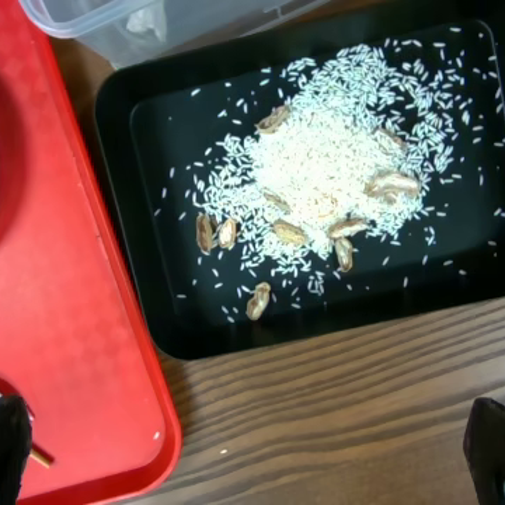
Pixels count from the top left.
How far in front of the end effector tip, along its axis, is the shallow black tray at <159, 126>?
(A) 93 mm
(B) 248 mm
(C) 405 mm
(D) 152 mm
(B) 248 mm

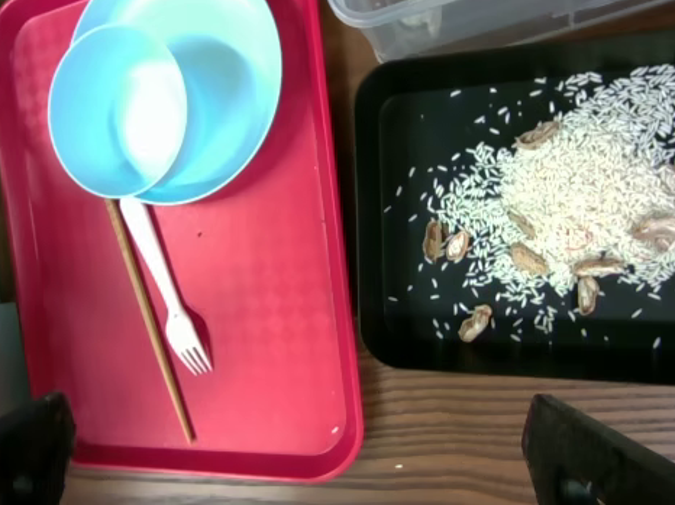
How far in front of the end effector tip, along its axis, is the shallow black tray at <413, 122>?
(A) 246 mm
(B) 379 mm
(A) 246 mm

